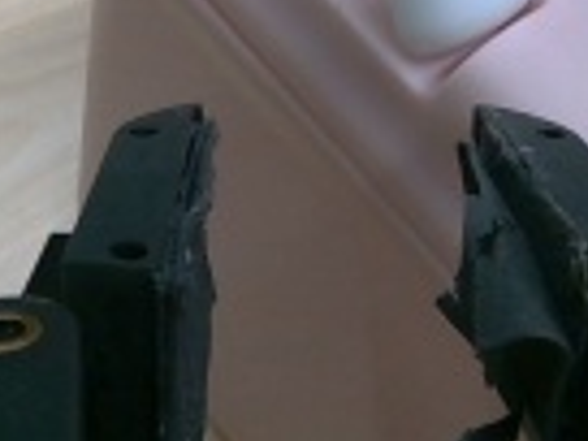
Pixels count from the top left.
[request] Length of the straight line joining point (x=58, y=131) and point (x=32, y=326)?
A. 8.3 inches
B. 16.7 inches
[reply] A
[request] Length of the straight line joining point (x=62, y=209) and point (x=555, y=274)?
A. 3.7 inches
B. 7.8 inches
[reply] B
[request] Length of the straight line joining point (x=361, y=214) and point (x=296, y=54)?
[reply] 1.0 inches
